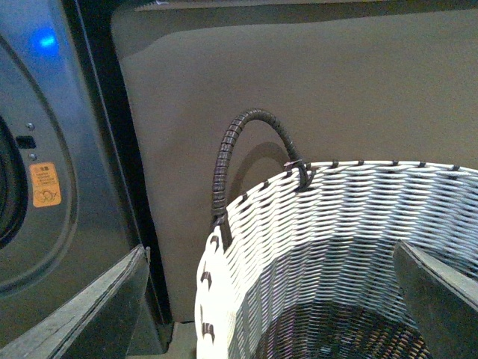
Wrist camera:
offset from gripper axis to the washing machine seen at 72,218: 9.1 inches left; 6.7 inches down
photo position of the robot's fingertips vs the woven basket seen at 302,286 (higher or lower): higher
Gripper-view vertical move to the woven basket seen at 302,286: down
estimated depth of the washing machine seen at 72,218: 15.5 inches
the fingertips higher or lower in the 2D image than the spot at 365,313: higher
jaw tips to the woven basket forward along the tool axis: 9.2 inches
